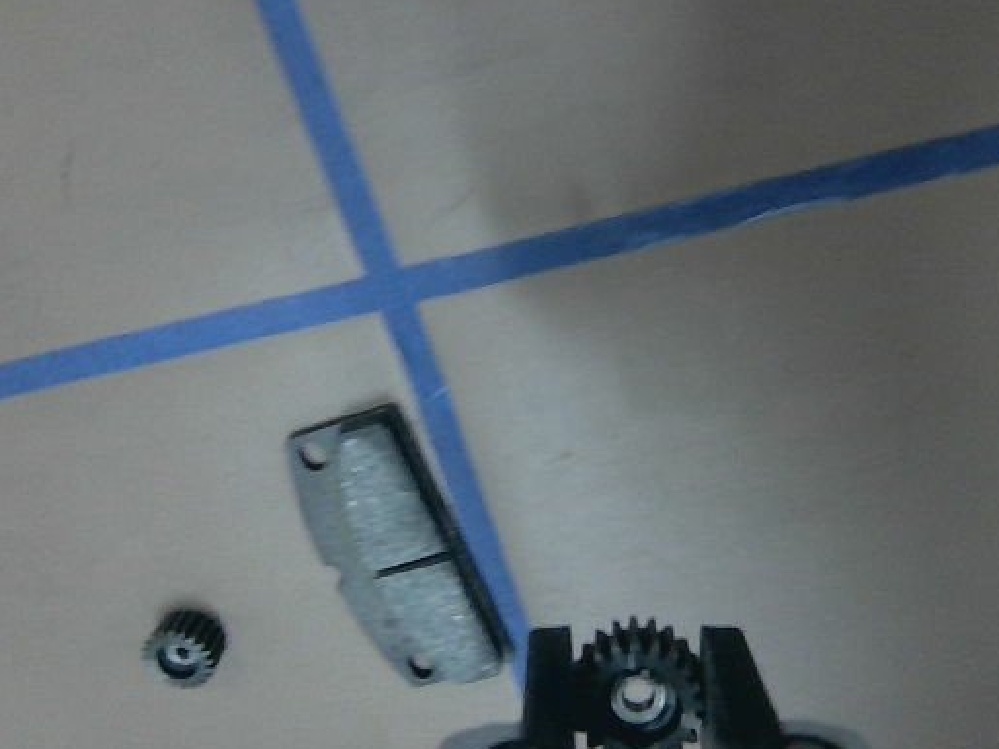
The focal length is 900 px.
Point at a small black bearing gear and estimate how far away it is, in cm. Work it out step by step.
Position in the image: (640, 695)
Edges: (580, 698), (698, 688)
Apparent size = √((698 - 580)² + (698 - 688)²) = 118 px
True size ≈ 1.8 cm
Distance from the camera = focal length · true size / apparent size = 900 · 1.8 / 118 = 13.7 cm
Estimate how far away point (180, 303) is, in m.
0.245
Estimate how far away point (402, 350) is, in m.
0.246
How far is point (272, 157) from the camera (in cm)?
23.0
